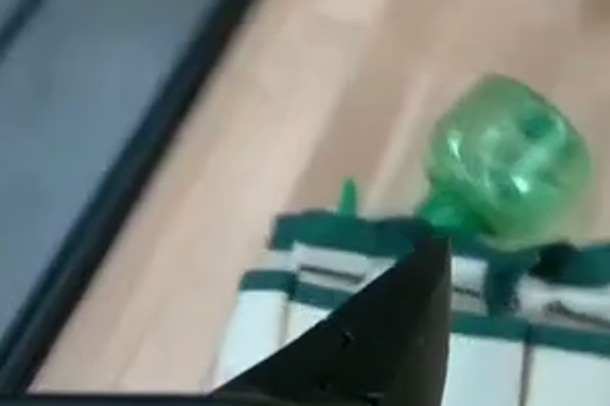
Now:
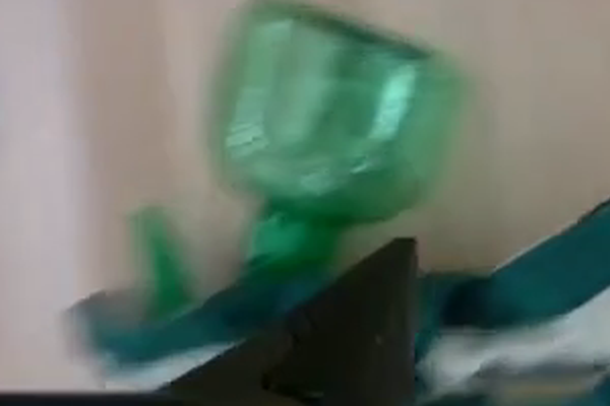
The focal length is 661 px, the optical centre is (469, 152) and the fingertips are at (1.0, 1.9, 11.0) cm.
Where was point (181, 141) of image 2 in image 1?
[389, 152]
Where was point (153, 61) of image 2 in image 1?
[395, 103]
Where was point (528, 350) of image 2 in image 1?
[581, 299]
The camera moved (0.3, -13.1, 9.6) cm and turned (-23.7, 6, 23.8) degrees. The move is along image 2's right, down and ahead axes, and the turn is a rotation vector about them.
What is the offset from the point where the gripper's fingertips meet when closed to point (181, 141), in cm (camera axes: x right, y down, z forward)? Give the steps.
Match in image 1: (389, 152)
Lens distortion: small
With the camera's turn undone = (389, 152) rotated by (23.7, -6, -23.8) degrees = (257, -79)
Disparity in y = -79 - 141 = -220 px
Pixels from centre = -79 - 152 = -231 px
Depth = (focal length * move down - pixels from centre * move ahead) / disparity = (661 * (-13.1) - (-231) * 9.6) / (-220) = (-8659.1 - (-2217.6)) / (-220) = -6441.5 / (-220) = 29.3 cm
Right of the camera = (x - centre x) * depth / focal length = (181 - 469) * 29.3 / 661 = -12.8 cm
Down from the camera = (y - centre y) * depth / focal length = (141 - 152) * 29.3 / 661 = -0.5 cm
From the fingertips = (right, down, depth) - fingertips = (-12.8, -0.5, 29.3) - (1.0, 1.9, 11.0) = (-13.8, -2.4, 18.3) cm
If I closed now, would that point be between the fingertips? no
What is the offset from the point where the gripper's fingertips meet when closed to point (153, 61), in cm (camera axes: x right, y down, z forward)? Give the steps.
Match in image 1: (395, 103)
Lens distortion: small
With the camera's turn undone = (395, 103) rotated by (23.7, -6, -23.8) degrees = (235, -137)
Disparity in y = -137 - 61 = -198 px
Pixels from centre = -137 - 152 = -289 px
Depth = (focal length * move down - pixels from centre * move ahead) / disparity = (661 * (-13.1) - (-289) * 9.6) / (-198) = (-8659.1 - (-2774.4)) / (-198) = -5884.7 / (-198) = 29.7 cm
Right of the camera = (x - centre x) * depth / focal length = (153 - 469) * 29.7 / 661 = -14.2 cm
Down from the camera = (y - centre y) * depth / focal length = (61 - 152) * 29.7 / 661 = -4.1 cm
From the fingertips = (right, down, depth) - fingertips = (-14.2, -4.1, 29.7) - (1.0, 1.9, 11.0) = (-15.2, -6.0, 18.7) cm
If I closed now, would that point be between the fingertips? no
